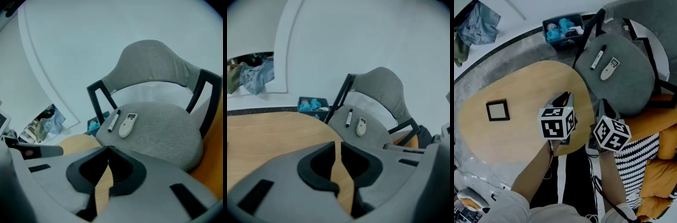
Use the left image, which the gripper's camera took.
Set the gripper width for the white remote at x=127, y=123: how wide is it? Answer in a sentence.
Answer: My estimate is 44 mm.
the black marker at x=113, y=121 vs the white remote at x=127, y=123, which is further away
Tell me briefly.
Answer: The black marker, by depth.
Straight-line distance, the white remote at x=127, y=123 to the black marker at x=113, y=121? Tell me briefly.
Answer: Roughly 76 mm.
